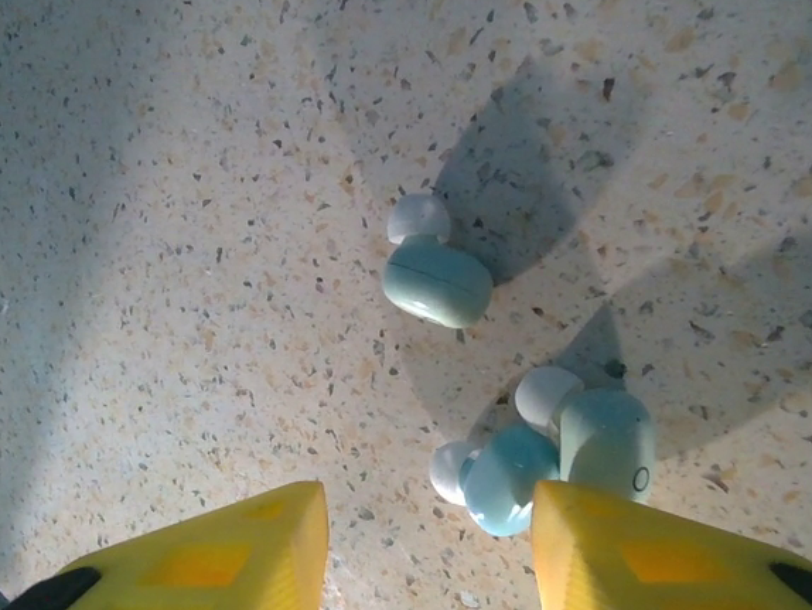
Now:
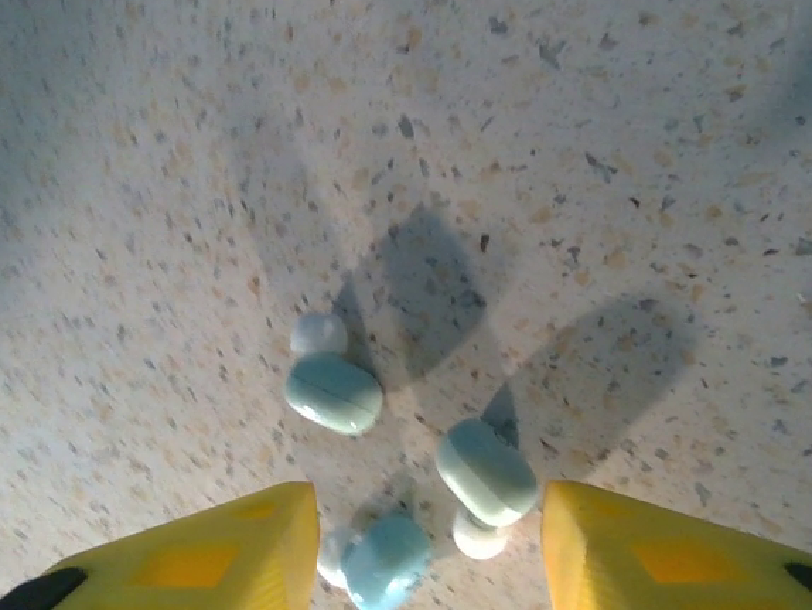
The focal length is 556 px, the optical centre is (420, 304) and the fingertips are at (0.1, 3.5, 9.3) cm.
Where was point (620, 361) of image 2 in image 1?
[796, 211]
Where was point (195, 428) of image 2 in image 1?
[295, 346]
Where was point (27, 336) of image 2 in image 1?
[137, 270]
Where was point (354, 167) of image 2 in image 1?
[449, 29]
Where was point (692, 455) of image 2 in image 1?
out of view
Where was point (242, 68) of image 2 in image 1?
out of view
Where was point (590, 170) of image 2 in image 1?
out of view
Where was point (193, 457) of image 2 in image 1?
[294, 378]
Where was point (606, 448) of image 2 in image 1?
[780, 325]
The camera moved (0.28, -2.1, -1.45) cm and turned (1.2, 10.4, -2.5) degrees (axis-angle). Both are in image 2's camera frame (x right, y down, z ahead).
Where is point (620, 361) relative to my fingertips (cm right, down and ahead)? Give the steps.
In image 1: (796, 211)
Lens distortion: small
Corrected for the turn = (796, 211) rotated by (-1.2, -10.4, 2.5) degrees = (666, 244)
Parallax in y = 244 - 361 = -117 px
Pixels from centre = 244 - 304 = -60 px
Depth = (focal length × move down - pixels from centre × move ahead) / parallax = (556 × (-2.1) - (-60) × (-1.45)) / (-117) = (-1167.6 - 87) / (-117) = -1254.6 / (-117) = 10.7 cm
Right of the camera = (x - centre x) × depth / focal length = (620 - 420) × 10.7 / 556 = 3.8 cm
Down from the camera = (y - centre y) × depth / focal length = (361 - 304) × 10.7 / 556 = 1.1 cm
From the fingertips = (right, down, depth) - fingertips = (3.8, 1.1, 10.7) - (0.1, 3.5, 9.3) = (3.7, -2.4, 1.4) cm
Is that point where the fingertips would close? no
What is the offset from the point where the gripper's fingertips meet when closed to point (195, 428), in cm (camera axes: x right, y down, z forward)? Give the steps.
In image 1: (295, 346)
Lens distortion: small
Corrected for the turn = (295, 346) rotated by (-1.2, -10.4, 2.5) degrees = (181, 353)
Parallax in y = 353 - 428 = -75 px
Pixels from centre = 353 - 304 = 49 px
Depth = (focal length × move down - pixels from centre × move ahead) / parallax = (556 × (-2.1) - 49 × (-1.45)) / (-75) = (-1167.6 - (-71.05)) / (-75) = -1096.55 / (-75) = 14.6 cm
Right of the camera = (x - centre x) × depth / focal length = (195 - 420) × 14.6 / 556 = -5.9 cm
Down from the camera = (y - centre y) × depth / focal length = (428 - 304) × 14.6 / 556 = 3.3 cm
From the fingertips = (right, down, depth) - fingertips = (-5.9, 3.3, 14.6) - (0.1, 3.5, 9.3) = (-6.0, -0.2, 5.3) cm
Is that point where the fingertips would close? no
